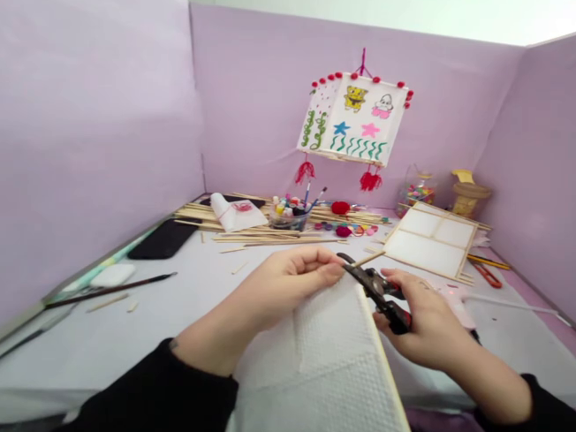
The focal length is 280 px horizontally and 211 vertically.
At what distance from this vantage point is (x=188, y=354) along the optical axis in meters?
0.24

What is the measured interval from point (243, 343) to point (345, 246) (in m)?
0.40

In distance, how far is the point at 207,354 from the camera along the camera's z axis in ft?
0.79

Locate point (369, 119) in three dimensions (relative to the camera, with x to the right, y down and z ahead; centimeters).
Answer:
(15.2, -24.2, 48.4)

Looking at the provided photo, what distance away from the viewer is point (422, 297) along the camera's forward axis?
28.9cm

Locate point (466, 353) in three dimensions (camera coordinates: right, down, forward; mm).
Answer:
(169, 174, 253)

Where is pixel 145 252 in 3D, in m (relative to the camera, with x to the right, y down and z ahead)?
(-0.264, 0.089, 0.610)

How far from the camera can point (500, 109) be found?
0.57m

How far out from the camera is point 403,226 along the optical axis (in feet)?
2.07

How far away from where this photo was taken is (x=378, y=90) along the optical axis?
46.7cm

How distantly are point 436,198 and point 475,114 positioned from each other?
1.030 feet

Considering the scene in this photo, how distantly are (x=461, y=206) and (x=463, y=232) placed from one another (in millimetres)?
106

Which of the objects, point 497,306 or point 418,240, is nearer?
point 497,306

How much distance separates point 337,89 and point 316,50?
240mm

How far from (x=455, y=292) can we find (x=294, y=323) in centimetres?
32.2

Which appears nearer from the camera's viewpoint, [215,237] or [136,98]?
[136,98]

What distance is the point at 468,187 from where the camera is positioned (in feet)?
1.96

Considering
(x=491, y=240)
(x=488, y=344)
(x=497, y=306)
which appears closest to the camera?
(x=488, y=344)

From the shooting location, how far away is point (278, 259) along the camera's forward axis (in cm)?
27.0

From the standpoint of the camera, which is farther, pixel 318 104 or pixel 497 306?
pixel 318 104

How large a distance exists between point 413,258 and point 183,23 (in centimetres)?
82.3

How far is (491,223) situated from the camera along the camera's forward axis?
604 mm

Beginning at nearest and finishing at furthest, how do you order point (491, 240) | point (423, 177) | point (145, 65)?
1. point (145, 65)
2. point (491, 240)
3. point (423, 177)
